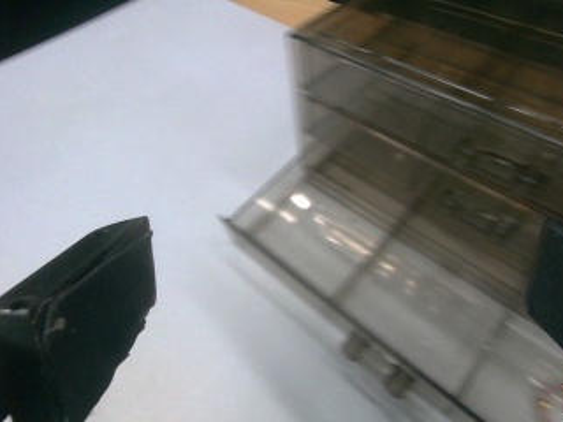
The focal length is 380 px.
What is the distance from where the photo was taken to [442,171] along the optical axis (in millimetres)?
176

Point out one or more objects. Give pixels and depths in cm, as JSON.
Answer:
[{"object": "drawer", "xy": [386, 264], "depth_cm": 22.2}]

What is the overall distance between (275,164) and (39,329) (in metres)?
0.236

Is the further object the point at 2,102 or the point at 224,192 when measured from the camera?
the point at 2,102

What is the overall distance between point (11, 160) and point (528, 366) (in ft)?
1.281

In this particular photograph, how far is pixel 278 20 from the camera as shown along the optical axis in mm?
411

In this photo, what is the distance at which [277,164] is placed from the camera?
284 mm

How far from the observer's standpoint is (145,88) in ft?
1.194

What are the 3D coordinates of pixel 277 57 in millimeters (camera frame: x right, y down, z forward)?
(-4, -148, 368)

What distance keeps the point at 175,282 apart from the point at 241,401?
8.2 cm

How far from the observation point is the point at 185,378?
0.200 m

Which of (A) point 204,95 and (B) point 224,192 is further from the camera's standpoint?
(A) point 204,95

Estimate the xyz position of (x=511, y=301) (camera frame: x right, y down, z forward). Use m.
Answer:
(0.122, 0.048, 0.197)

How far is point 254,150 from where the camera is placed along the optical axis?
0.295 meters

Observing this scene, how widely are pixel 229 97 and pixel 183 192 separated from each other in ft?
0.356

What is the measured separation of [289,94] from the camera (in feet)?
1.088

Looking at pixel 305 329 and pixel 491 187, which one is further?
pixel 305 329

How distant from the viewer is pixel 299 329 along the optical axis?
0.207m
